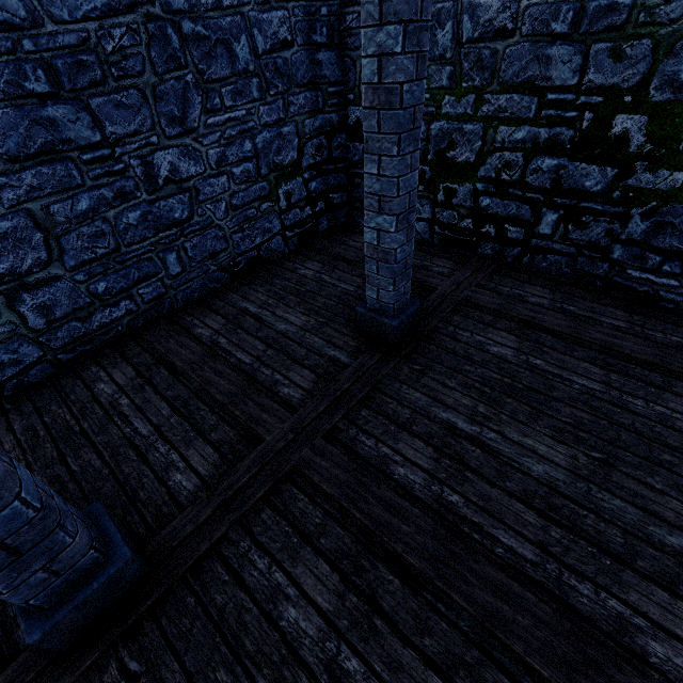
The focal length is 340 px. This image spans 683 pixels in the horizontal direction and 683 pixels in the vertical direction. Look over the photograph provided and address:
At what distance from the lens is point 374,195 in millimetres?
2957

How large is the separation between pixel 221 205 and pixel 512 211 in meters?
3.98

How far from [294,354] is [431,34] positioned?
170 inches

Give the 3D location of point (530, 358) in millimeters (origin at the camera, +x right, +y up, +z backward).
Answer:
(1979, -173, -3568)

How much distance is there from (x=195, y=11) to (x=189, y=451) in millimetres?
4473

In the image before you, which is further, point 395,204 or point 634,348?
point 634,348

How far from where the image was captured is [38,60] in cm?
290

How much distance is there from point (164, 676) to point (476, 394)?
2968mm

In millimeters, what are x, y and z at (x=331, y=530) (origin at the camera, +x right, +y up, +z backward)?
(-72, -1337, -2410)

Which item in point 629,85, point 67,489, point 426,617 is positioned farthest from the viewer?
point 629,85

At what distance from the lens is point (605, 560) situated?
2166 millimetres

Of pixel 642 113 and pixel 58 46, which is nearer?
pixel 58 46

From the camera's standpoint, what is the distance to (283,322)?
4305mm

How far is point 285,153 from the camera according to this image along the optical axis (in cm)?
506

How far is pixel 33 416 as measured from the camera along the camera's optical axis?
339 centimetres

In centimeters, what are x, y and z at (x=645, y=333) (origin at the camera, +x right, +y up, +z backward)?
(332, 9, -374)

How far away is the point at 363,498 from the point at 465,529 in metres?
0.73

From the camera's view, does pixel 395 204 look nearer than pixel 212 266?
Yes

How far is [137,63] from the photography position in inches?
133

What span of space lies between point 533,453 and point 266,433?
2227 millimetres

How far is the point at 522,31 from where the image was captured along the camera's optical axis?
3689mm

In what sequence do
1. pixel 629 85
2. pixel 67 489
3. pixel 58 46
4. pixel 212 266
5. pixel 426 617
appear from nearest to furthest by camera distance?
pixel 426 617, pixel 67 489, pixel 58 46, pixel 629 85, pixel 212 266

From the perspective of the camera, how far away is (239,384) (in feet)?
11.4
